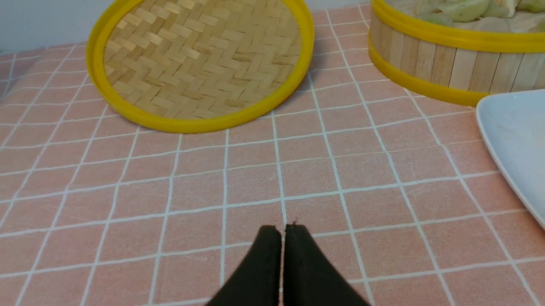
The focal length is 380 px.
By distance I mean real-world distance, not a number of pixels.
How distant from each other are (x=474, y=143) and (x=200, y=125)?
255mm

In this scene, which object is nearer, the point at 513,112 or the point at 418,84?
the point at 513,112

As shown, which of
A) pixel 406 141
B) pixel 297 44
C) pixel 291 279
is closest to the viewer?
pixel 291 279

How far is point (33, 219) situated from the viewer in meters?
0.326

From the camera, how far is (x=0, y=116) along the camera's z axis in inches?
17.89

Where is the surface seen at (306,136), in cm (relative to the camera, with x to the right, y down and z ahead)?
(3.1, -2.0, 37.0)

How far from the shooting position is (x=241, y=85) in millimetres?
435

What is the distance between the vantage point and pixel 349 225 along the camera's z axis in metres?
0.287

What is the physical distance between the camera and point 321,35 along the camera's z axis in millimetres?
525

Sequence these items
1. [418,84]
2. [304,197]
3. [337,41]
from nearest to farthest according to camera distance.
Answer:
[304,197]
[418,84]
[337,41]

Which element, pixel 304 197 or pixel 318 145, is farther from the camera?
pixel 318 145

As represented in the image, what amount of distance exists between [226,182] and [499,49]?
26.3 centimetres

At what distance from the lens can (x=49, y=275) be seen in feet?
0.926

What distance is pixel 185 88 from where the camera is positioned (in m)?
0.435

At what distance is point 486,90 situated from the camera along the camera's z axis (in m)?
0.364

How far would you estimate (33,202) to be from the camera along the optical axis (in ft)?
1.119

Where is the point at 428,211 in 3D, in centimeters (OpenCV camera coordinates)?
(11.5, 4.1, 28.9)

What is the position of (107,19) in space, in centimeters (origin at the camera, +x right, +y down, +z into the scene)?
(-19.2, -16.1, 44.7)

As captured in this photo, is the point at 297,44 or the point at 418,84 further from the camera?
the point at 297,44

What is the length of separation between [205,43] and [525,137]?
35.5 cm

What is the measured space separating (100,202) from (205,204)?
94 millimetres

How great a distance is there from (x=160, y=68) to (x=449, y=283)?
366 mm

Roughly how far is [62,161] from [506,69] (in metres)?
0.425
